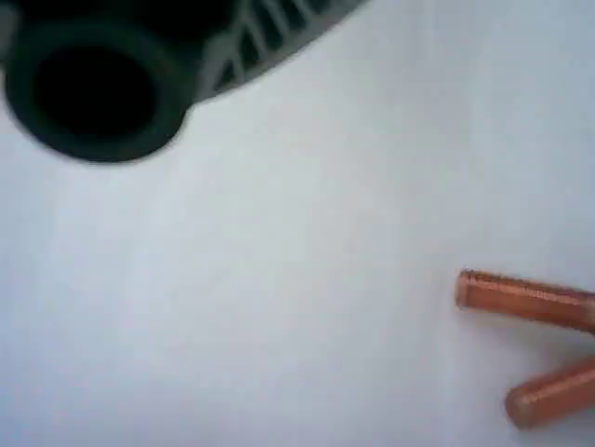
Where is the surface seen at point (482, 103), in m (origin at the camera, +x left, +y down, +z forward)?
(-0.089, -0.053, 0.198)

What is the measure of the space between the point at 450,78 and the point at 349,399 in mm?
185

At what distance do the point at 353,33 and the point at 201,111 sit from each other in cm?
7.9

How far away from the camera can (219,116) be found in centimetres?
20.5

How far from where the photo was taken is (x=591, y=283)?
0.223 metres

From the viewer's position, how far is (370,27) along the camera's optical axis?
0.620ft

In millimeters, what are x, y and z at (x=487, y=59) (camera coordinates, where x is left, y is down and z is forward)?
(-88, -71, 192)

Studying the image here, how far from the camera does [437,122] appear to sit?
20.2cm

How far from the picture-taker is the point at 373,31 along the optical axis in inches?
7.45

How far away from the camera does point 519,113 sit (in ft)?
0.653

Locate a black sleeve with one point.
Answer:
[92,92]

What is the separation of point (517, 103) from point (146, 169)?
18.2cm

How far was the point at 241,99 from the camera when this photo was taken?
0.201m

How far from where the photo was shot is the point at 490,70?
193 mm

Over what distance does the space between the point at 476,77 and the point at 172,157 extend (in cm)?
15.0
